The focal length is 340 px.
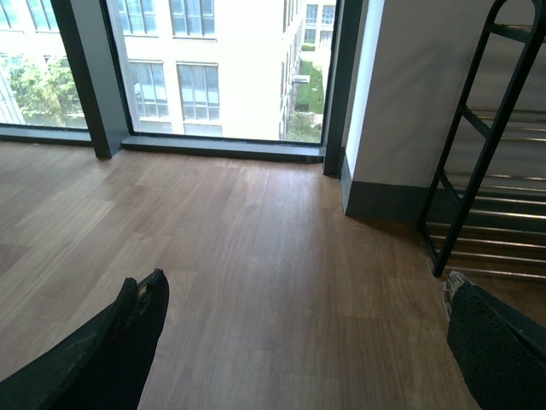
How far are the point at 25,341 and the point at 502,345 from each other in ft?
2.67

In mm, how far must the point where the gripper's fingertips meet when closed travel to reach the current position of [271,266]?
729

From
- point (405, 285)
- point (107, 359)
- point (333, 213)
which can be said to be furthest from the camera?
point (333, 213)

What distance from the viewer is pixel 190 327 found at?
0.69m

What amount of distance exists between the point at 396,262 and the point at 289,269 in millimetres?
263

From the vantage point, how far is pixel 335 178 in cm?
120.0

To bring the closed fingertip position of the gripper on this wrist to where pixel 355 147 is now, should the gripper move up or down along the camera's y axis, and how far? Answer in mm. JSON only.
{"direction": "up", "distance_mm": 191}

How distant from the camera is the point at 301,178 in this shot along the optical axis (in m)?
1.19

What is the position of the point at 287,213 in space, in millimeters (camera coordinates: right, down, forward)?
(45, 13, 1006)

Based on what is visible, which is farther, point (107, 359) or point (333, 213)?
point (333, 213)

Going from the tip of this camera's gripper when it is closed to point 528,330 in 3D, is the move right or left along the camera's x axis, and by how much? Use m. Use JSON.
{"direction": "right", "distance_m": 0.047}

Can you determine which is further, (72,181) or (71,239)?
(72,181)

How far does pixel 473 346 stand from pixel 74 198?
1.20 meters

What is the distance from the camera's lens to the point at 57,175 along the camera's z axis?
1197 millimetres

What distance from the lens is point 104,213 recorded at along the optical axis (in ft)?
3.31

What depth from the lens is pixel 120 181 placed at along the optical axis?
3.830 feet

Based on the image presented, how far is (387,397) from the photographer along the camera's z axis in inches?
22.43

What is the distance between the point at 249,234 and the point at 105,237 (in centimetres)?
39.1

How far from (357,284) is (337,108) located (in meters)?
0.58

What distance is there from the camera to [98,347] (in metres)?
0.07

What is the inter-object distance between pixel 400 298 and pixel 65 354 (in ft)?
2.50

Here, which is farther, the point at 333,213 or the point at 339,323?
the point at 333,213

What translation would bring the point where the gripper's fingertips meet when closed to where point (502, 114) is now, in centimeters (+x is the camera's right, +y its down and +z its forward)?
(36.5, -17.7, 44.8)

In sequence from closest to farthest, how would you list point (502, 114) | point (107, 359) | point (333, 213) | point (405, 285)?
point (107, 359) → point (502, 114) → point (405, 285) → point (333, 213)

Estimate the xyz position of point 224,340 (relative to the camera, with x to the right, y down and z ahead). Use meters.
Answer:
(-0.094, 0.256, 0.665)

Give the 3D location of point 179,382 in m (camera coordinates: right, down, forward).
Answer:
(-0.165, 0.305, 0.598)

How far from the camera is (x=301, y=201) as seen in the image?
106.6 cm
